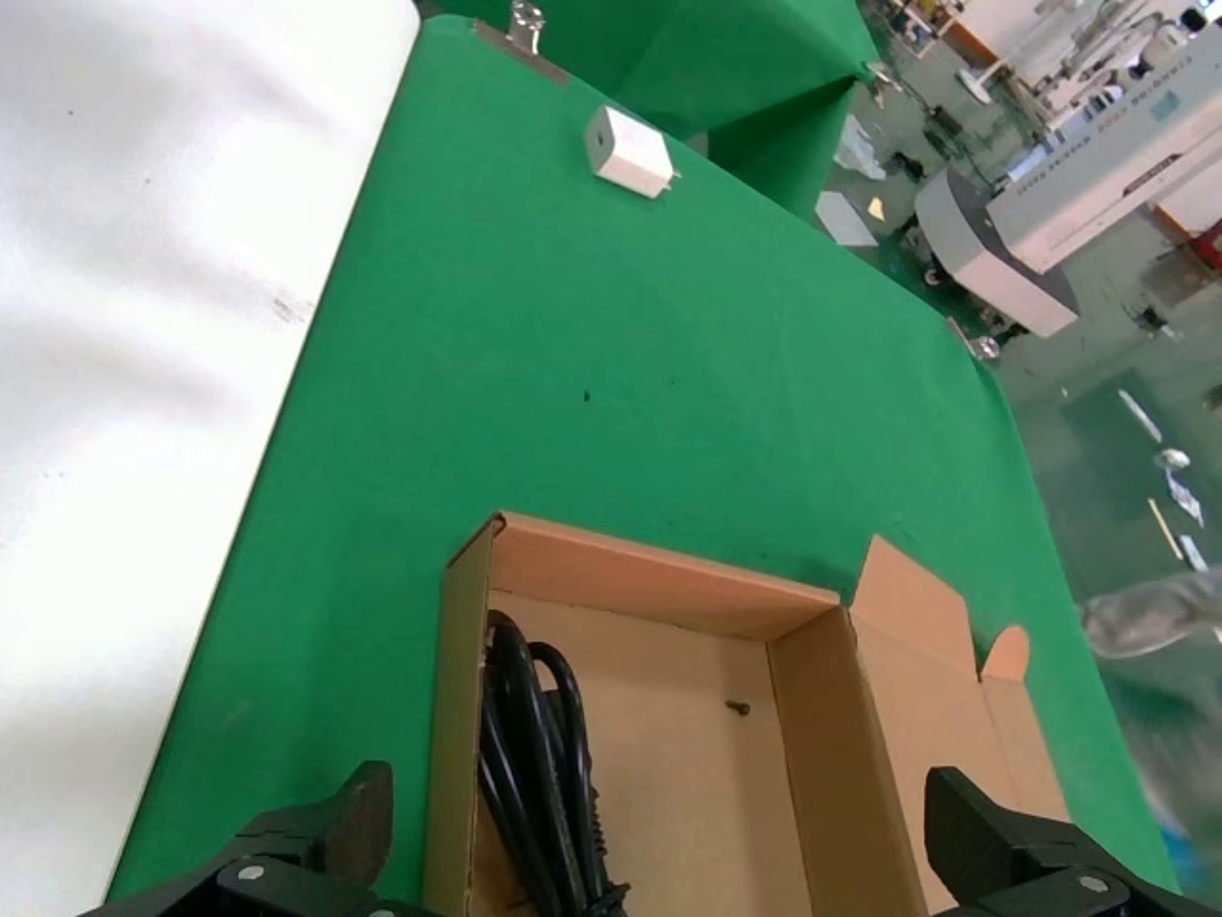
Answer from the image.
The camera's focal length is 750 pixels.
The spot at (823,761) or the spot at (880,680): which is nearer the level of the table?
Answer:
the spot at (823,761)
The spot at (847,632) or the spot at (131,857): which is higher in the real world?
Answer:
the spot at (847,632)
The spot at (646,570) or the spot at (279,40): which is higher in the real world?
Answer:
the spot at (646,570)
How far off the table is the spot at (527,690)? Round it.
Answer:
4 centimeters
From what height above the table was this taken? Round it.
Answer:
27 centimeters
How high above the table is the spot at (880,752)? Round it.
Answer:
5 centimeters
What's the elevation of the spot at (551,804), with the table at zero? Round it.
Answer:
4 centimeters
